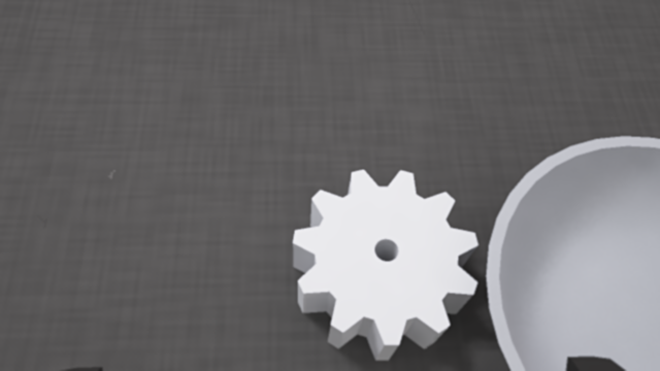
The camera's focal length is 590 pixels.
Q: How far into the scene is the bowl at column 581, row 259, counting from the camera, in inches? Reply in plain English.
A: In this image, the depth of the bowl at column 581, row 259 is roughly 6.5 inches.
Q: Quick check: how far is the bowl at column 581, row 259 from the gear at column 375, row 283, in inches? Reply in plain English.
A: A string stretched from the bowl at column 581, row 259 to the gear at column 375, row 283 would measure 2.5 inches.
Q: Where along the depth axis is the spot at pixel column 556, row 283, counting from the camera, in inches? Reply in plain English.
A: Seen from the camera, the spot at pixel column 556, row 283 lies at a depth of 6.3 inches.
